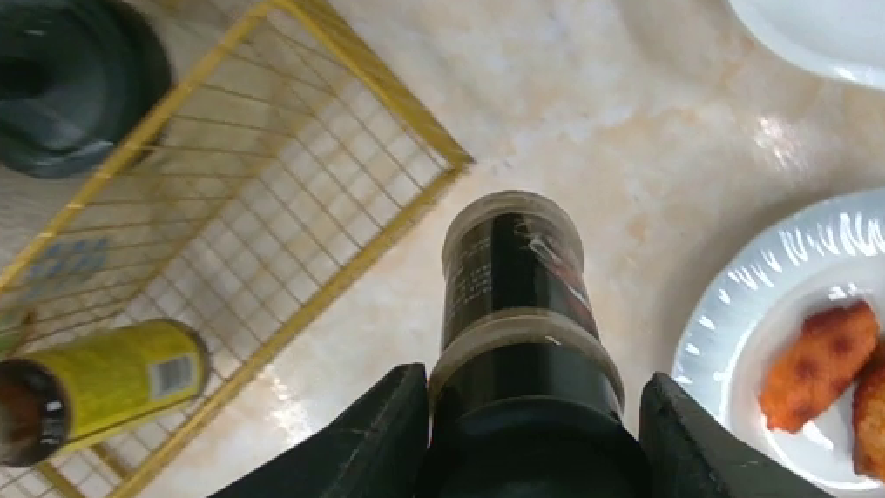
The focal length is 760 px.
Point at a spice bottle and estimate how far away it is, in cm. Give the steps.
Pixel: (58, 397)
Edge pixels: (9, 359), (42, 460)
Size in the image = sqrt((42 - 9)**2 + (460 - 359)**2) = 106 px
Real size ~ 3.5 cm
Distance = focal length * real size / size in the image = 760 * 3.5 / 106 = 25.1 cm
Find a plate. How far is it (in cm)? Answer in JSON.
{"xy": [878, 242], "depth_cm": 34.8}
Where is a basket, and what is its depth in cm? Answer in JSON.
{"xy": [288, 159], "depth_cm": 37.7}
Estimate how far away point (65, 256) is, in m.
0.287
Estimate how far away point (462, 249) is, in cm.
19.1
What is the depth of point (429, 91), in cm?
37.2
